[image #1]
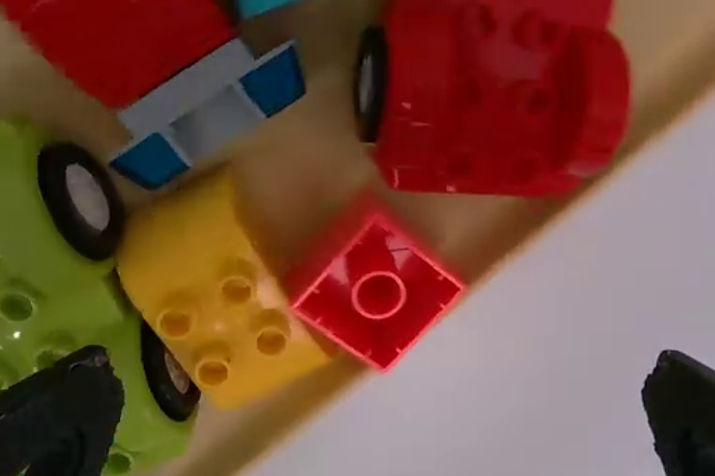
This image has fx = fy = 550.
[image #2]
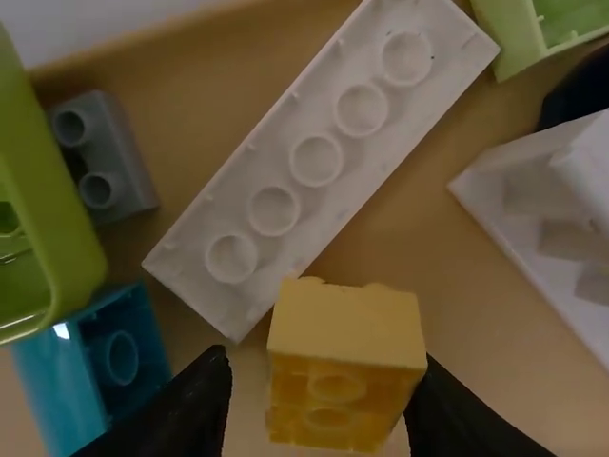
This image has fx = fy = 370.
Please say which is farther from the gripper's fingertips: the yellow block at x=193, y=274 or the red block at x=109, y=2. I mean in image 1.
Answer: The red block
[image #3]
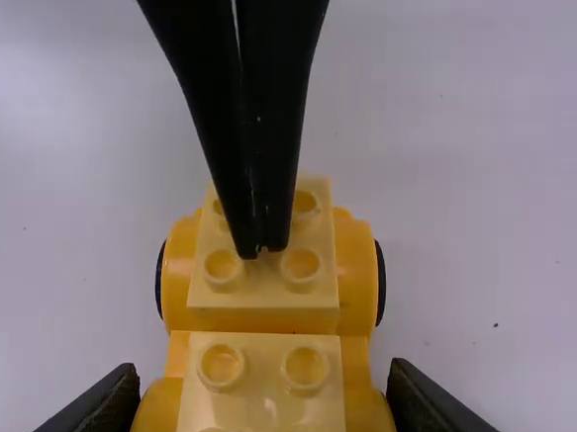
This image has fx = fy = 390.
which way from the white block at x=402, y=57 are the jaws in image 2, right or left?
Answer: Left
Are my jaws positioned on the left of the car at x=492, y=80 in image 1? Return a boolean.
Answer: True
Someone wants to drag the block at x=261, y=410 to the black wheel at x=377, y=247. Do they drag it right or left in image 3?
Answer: Right
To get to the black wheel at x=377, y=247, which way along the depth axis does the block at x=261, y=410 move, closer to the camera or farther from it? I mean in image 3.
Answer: Farther
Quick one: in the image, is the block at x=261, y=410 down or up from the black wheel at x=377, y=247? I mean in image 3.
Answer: Down
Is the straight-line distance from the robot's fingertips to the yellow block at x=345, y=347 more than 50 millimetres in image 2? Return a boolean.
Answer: False
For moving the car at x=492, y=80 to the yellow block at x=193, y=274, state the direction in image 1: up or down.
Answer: Down
